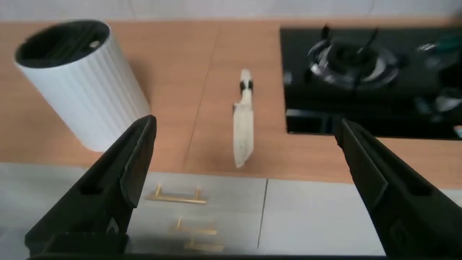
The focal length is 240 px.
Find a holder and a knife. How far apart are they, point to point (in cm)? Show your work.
Holder: at (79, 82), depth ≈ 34.4 cm
Knife: at (242, 126), depth ≈ 48.1 cm
Gap in the image plane ≈ 25.4 cm
Depth gap = 48.1 − 34.4 = 13.7 cm
Distance = √(gap in the image plane² + depth gap²) = √(25.4² + 13.7²) = 28.9 cm
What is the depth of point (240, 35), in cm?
72.4
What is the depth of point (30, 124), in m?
0.542
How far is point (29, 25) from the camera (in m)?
0.877
